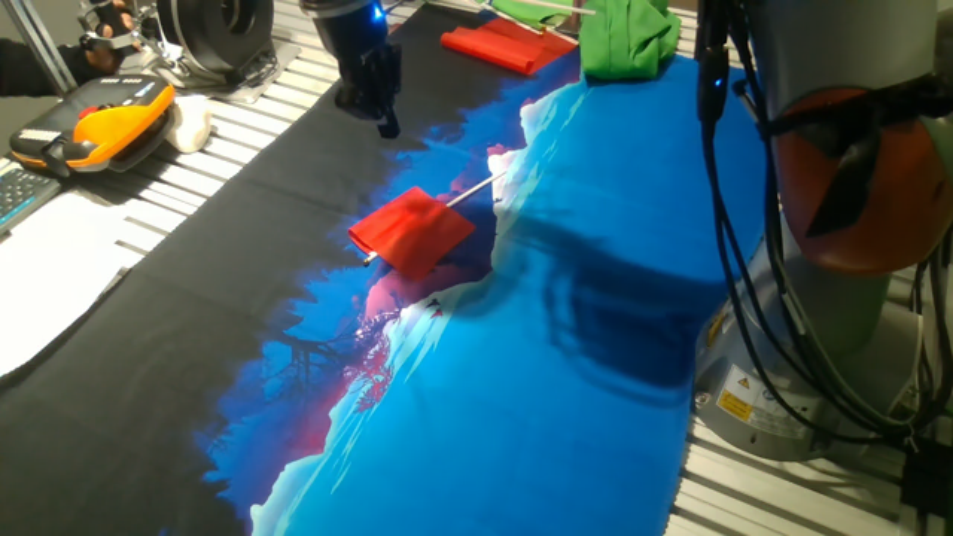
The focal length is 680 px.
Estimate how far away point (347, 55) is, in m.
0.72
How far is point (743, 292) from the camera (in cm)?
70.0
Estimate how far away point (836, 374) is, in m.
0.66
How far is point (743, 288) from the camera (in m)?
0.70
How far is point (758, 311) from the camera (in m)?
0.68
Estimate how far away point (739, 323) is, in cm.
70.3
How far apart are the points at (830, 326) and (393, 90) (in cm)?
53.0
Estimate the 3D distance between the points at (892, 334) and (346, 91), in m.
0.60
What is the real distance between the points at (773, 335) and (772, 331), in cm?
0.4
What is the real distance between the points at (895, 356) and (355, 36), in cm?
62.8
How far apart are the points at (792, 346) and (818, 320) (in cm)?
3.3
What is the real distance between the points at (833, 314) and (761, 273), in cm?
7.6
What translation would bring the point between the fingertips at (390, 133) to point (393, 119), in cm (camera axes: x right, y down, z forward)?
0.5, -1.4, -1.2
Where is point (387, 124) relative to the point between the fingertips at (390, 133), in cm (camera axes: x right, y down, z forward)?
0.0, -0.6, -2.5
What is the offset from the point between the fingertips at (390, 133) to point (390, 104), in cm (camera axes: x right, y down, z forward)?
0.3, -2.9, -2.3
